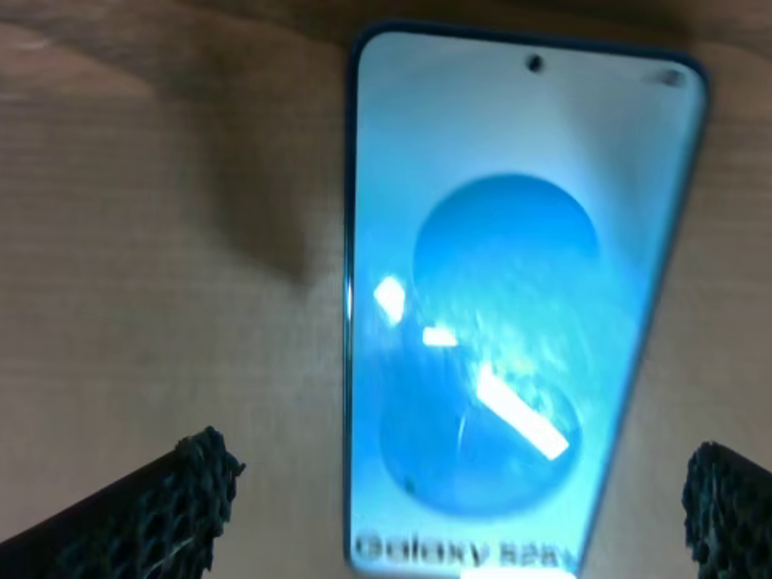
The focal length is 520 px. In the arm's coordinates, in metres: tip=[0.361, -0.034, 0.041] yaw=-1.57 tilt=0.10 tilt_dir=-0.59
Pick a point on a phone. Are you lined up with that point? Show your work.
Phone: at (525, 134)
Spot straight below the gripper: (447, 360)
Error right in the image: about 0.016 m
Error up in the image: about 0.057 m
Image right, in the arm's axes = (cos(yaw), sin(yaw)) = (cos(-1.57), sin(-1.57)) = (0.001, -1.000)
Image up, in the arm's axes = (-sin(yaw), cos(yaw)) = (1.000, 0.001)
Move = error right * image right + error up * image up = 0.016 * (0.001, -1.000) + 0.057 * (1.000, 0.001) = (0.057, -0.016) m
Target = tip + move = (0.361, -0.034) + (0.057, -0.016) = (0.418, -0.050) m
Distance to move = sqrt(0.057^2 + (-0.016)^2) = 0.059 m
Lined up (within 0.02 m)? 0.059 >= 0.02, so no
